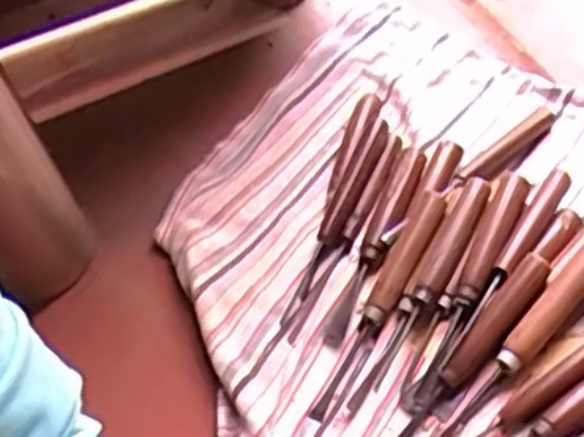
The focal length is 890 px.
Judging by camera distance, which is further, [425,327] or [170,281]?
[170,281]

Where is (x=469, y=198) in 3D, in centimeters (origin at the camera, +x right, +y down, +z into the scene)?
(13.3, -1.6, 66.2)

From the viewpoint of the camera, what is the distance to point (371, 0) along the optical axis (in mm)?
887

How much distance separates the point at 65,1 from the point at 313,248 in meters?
0.279

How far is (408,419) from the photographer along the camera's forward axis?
58.3 cm

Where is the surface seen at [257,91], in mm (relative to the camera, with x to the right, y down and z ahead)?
(-29, -113, 824)

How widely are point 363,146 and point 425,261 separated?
0.450 ft

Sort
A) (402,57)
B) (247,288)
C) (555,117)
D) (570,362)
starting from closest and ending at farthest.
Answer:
(570,362), (247,288), (555,117), (402,57)

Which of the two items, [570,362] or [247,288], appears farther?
[247,288]

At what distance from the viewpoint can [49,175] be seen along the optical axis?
2.194ft

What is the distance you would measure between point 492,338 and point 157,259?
0.268 m

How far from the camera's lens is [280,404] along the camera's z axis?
1.974 ft

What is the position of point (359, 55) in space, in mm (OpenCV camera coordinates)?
(64, -152, 851)

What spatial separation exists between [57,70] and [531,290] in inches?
20.37

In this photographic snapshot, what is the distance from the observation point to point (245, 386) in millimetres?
594

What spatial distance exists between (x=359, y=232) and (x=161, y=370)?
6.97 inches

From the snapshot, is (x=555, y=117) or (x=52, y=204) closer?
(x=52, y=204)

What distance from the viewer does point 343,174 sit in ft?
2.367

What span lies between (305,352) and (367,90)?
277 millimetres

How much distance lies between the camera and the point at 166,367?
2.115 feet

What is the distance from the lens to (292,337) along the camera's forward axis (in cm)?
64.2

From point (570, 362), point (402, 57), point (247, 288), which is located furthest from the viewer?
point (402, 57)

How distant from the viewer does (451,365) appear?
1.951 ft
